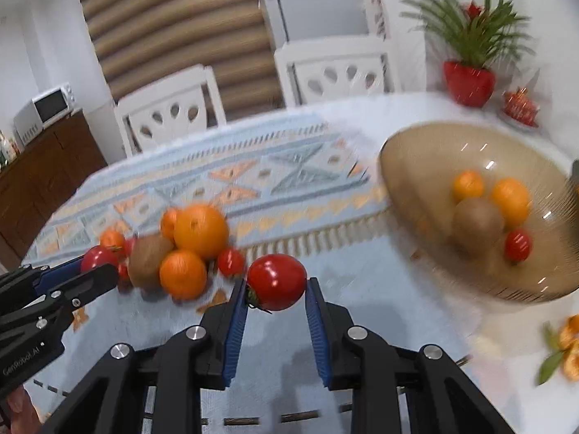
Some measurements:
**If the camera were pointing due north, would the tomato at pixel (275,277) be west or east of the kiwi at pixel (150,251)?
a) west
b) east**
b

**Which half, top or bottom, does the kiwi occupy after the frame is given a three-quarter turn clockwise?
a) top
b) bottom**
b

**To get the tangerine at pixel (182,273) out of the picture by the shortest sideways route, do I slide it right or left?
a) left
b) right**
a

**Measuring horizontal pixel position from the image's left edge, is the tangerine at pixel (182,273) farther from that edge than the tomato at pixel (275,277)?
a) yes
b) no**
b

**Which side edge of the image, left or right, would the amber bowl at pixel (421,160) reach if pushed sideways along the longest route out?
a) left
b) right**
a

